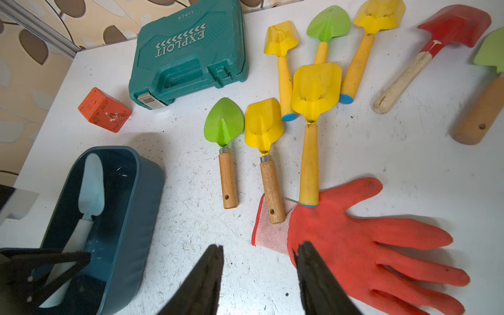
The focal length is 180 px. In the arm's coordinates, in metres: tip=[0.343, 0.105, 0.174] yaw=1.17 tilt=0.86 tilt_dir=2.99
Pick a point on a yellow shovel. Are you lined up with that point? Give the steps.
Yellow shovel: pixel (317, 79)
Where the gripper would land, going straight down: (289, 237)
Error right in the image: about 0.056 m
Error up in the image: about 0.201 m
Image right, in the arm's axes = (cos(yaw), sin(yaw)) = (cos(1.17), sin(1.17)) = (0.390, 0.921)
Image up, in the arm's axes = (-sin(yaw), cos(yaw)) = (-0.921, 0.390)
Move = error right * image right + error up * image up = 0.056 * (0.390, 0.921) + 0.201 * (-0.921, 0.390) = (-0.163, 0.130) m
Goal = tip + move = (0.343, 0.105) + (-0.163, 0.130) = (0.180, 0.235) m
Distance to move = sqrt((-0.163)^2 + 0.130^2) = 0.208 m
Lined up (within 0.02 m)? 0.208 >= 0.02, so no
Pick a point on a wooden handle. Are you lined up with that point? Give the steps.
Wooden handle: pixel (384, 104)
Where the gripper would land, going straight down: (289, 237)
Error right in the image: about 0.137 m
Error up in the image: about 0.158 m
Image right, in the arm's axes = (cos(yaw), sin(yaw)) = (cos(1.17), sin(1.17)) = (0.390, 0.921)
Image up, in the arm's axes = (-sin(yaw), cos(yaw)) = (-0.921, 0.390)
Move = error right * image right + error up * image up = 0.137 * (0.390, 0.921) + 0.158 * (-0.921, 0.390) = (-0.092, 0.188) m
Goal = tip + move = (0.343, 0.105) + (-0.092, 0.188) = (0.251, 0.293) m
Distance to move = sqrt((-0.092)^2 + 0.188^2) = 0.209 m
Lined up (within 0.02 m)? 0.209 >= 0.02, so no
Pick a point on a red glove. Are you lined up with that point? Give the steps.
Red glove: pixel (345, 239)
Where the gripper would land, going straight down: (289, 237)
Error right in the image: about 0.067 m
Error up in the image: about 0.000 m
Image right, in the arm's axes = (cos(yaw), sin(yaw)) = (cos(1.17), sin(1.17)) = (0.390, 0.921)
Image up, in the arm's axes = (-sin(yaw), cos(yaw)) = (-0.921, 0.390)
Move = error right * image right + error up * image up = 0.067 * (0.390, 0.921) + 0.000 * (-0.921, 0.390) = (0.026, 0.062) m
Goal = tip + move = (0.343, 0.105) + (0.026, 0.062) = (0.369, 0.167) m
Distance to move = sqrt(0.026^2 + 0.062^2) = 0.067 m
Lined up (within 0.02 m)? 0.067 >= 0.02, so no
